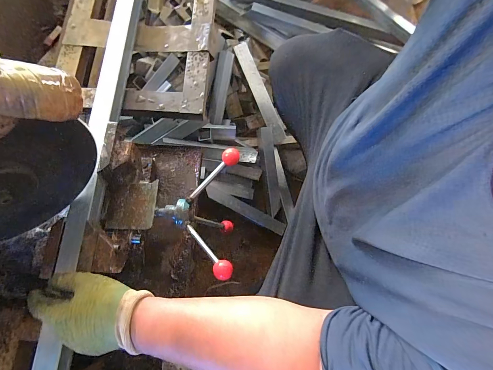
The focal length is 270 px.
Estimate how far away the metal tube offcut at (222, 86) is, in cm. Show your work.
Edge pixels: (228, 48), (213, 124)
True size ~ 27.3 cm
Apparent size = sqrt((228 - 213)**2 + (124 - 48)**2) = 77 px
Distance from the camera = focal length * true size / apparent size = 270 * 27.3 / 77 = 95.7 cm
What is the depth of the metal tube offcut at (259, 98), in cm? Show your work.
Edge pixels: (237, 43), (282, 142)
True size ~ 37.7 cm
Apparent size = sqrt((282 - 237)**2 + (142 - 43)**2) = 109 px
Distance from the camera = focal length * true size / apparent size = 270 * 37.7 / 109 = 93.4 cm
